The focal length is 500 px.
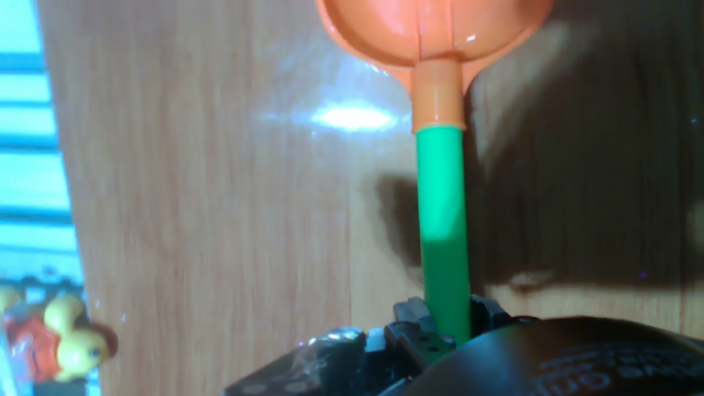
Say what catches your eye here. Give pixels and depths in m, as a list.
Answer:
- blade (433,31): 0.209 m
- green shaft (444,224): 0.182 m

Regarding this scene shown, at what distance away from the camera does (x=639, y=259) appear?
255 mm

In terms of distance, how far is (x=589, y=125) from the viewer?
0.788 ft

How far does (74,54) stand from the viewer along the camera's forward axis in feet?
0.87

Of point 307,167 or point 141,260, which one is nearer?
point 307,167

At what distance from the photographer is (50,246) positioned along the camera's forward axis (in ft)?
1.00

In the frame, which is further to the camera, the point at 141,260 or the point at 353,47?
the point at 141,260

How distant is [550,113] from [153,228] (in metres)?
0.22

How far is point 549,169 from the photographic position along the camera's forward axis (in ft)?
0.81

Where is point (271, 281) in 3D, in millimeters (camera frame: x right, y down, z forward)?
(-51, 46, 287)

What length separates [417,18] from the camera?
0.21 metres

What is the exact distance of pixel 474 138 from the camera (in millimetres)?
249

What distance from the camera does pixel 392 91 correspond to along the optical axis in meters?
0.25

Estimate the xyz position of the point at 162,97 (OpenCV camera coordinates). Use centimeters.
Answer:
(-10.5, -5.5, 26.6)

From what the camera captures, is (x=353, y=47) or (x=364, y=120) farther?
(x=364, y=120)

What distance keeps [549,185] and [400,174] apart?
0.244 ft

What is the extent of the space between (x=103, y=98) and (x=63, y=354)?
0.15 m

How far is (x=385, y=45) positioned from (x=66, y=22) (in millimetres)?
174
